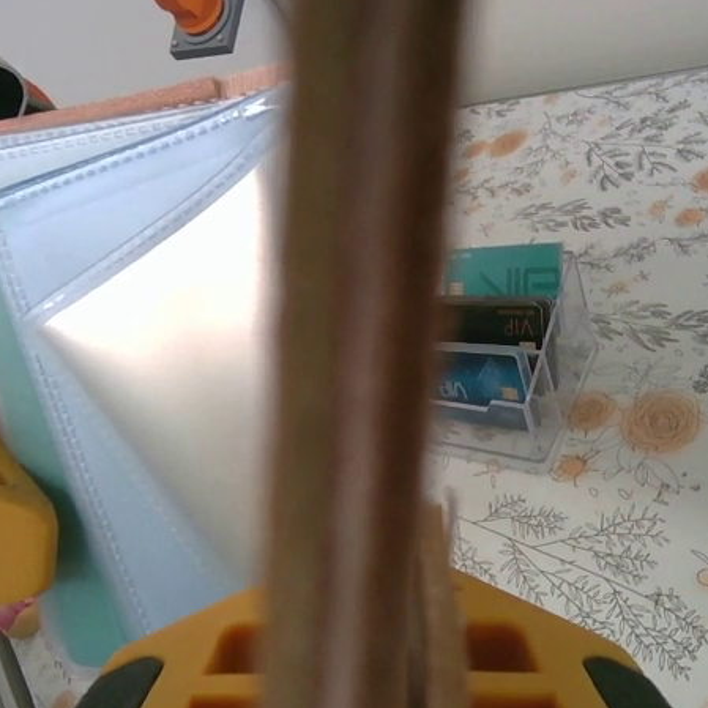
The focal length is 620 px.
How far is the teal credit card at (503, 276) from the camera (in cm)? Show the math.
Actual size ~ 3.2 cm
Edge pixels: (503, 246), (503, 295)
Size in pixels = 295 - 246 = 49 px
Distance from the camera = focal length * actual size / size in pixels = 620 * 3.2 / 49 = 40.5 cm
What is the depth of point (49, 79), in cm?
61.7
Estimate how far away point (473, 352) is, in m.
0.373
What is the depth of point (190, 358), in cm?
9.6
